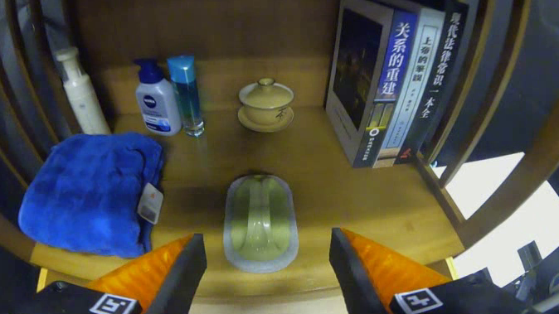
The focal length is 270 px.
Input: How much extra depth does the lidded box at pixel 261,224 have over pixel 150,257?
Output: 5.0 inches.
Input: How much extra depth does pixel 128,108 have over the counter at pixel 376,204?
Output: 5.2 inches.
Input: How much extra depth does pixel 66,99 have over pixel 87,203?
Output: 3.2 inches.
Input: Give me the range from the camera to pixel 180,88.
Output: 13.9 inches.
